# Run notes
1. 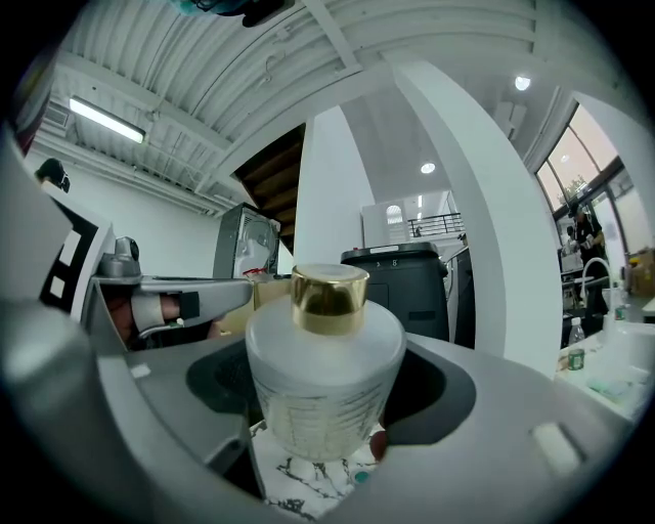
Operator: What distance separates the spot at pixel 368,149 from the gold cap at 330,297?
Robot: ~5.25m.
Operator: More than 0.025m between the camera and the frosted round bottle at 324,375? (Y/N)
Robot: Y.
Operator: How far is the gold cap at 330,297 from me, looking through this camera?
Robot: ~0.07m.
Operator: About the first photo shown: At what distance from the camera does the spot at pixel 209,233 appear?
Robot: ~2.68m.
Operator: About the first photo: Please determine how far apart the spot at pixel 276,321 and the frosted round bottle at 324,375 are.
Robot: ~0.04m.
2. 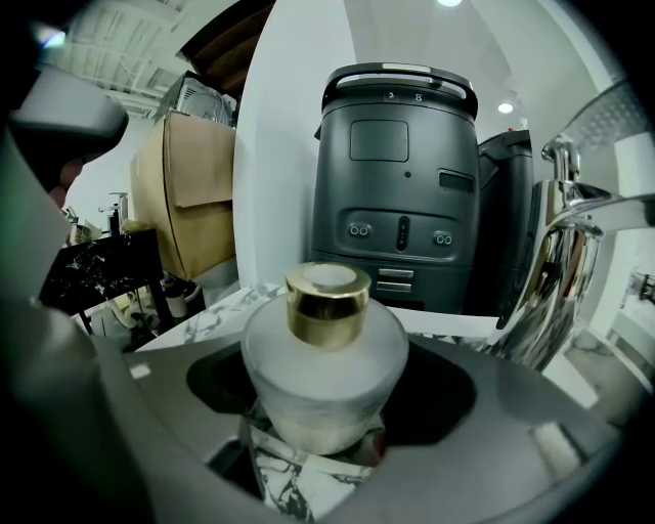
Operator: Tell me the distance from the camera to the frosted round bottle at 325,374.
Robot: ~0.06m.
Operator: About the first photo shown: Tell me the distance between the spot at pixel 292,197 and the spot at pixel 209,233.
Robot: ~2.05m.
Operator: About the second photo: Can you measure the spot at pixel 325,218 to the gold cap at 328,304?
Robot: ~0.42m.
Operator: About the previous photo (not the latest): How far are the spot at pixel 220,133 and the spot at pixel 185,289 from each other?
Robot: ~2.30m.
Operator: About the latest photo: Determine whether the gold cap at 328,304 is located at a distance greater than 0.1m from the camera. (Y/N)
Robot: N.
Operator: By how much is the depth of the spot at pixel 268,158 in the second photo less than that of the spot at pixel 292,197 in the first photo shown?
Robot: 1.56m.
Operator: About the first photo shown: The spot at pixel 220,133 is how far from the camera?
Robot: ~1.34m.
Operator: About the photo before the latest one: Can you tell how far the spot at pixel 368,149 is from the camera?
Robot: ~4.01m.
